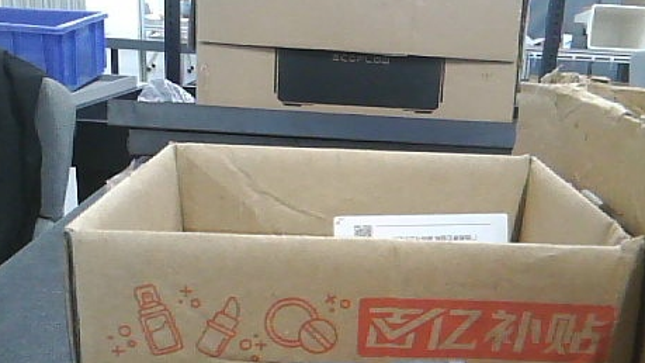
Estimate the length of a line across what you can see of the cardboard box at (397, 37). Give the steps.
Real span ≈ 41.2 cm
Edge pixels: (197, 25), (517, 45)
Apparent span = √((517 − 197)² + (45 − 25)²) = 321 px
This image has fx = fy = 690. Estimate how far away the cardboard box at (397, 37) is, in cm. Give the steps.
Distance = focal length × real span ÷ apparent span = 690 × 41.2 ÷ 321 = 88.6 cm
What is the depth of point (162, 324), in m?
0.24
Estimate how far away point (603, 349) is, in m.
0.24
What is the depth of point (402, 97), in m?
0.91
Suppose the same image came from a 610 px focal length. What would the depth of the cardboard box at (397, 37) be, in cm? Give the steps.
Distance = focal length × real span ÷ apparent span = 610 × 41.2 ÷ 321 = 78.3 cm
